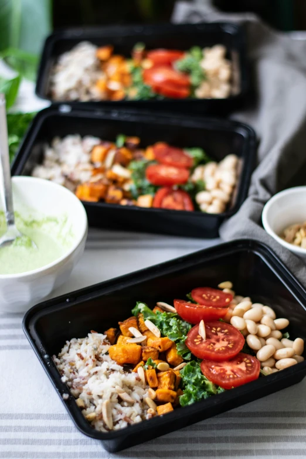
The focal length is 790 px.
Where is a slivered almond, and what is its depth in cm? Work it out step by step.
Position in the image: (107, 414)
Edge pixels: (105, 400), (109, 428)
Span in pixels = √((109 − 105)² + (428 − 400)²) = 28 px
True span ≈ 1.9 cm
Distance = focal length × true span / span in pixels = 790 × 1.9 / 28 = 53.6 cm
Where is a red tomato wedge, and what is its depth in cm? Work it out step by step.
Position in the image: (215, 341)
Edge pixels: (186, 340), (244, 342)
Span in pixels = √((244 − 186)² + (342 − 340)²) = 58 px
True span ≈ 4.1 cm
Distance = focal length × true span / span in pixels = 790 × 4.1 / 58 = 55.8 cm
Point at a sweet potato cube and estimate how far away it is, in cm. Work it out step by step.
Position in the image: (125, 353)
Edge pixels: (109, 353), (140, 354)
Span in pixels = √((140 − 109)² + (354 − 353)²) = 31 px
True span ≈ 2.3 cm
Distance = focal length × true span / span in pixels = 790 × 2.3 / 31 = 58.6 cm
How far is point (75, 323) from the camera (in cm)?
58.1
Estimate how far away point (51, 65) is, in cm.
89.2
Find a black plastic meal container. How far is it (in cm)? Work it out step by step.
Position in the image: (149, 135)
Edge pixels: (26, 136), (249, 180)
Span in pixels = √((249 − 26)² + (180 − 136)²) = 227 px
True span ≈ 22.2 cm
Distance = focal length × true span / span in pixels = 790 × 22.2 / 227 = 77.3 cm
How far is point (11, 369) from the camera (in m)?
0.584
